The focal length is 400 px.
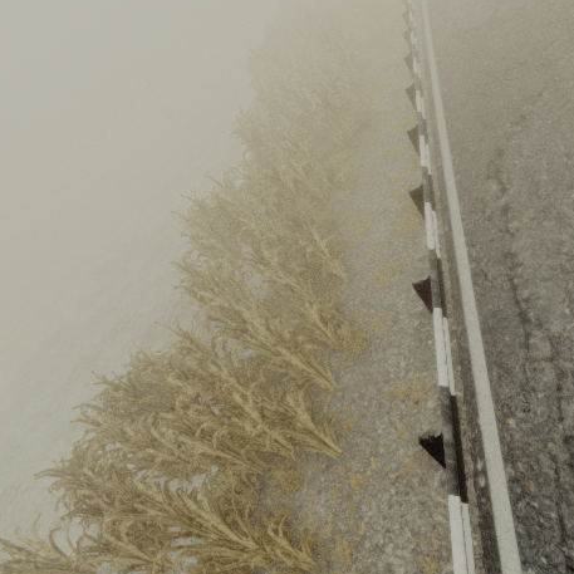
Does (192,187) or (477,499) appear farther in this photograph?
(192,187)

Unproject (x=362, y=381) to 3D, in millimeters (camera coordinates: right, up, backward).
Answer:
(1107, -1349, -6049)

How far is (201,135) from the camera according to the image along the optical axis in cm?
2589

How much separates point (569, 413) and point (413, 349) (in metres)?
2.04

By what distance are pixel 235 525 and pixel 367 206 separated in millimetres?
6301

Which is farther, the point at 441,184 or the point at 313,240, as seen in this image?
the point at 441,184

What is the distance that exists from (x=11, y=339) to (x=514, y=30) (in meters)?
24.9

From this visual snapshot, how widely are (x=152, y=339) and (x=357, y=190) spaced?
6932 millimetres

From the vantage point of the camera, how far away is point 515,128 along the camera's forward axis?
7024mm

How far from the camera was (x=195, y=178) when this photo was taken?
19.8m

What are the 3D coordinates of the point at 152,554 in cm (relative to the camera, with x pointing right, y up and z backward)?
(-196, -386, -630)

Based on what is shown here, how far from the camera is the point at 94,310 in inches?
632

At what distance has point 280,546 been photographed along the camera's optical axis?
179 inches

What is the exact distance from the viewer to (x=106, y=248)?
71.2 ft

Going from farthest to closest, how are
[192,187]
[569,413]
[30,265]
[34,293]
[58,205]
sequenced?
[58,205], [30,265], [34,293], [192,187], [569,413]

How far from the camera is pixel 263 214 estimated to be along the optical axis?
28.7ft

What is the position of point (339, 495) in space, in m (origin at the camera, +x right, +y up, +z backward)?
(0.65, -2.55, -5.24)

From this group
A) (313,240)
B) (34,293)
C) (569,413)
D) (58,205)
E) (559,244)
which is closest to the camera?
(569,413)

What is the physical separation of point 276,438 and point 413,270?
342 cm

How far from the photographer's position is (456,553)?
331 cm
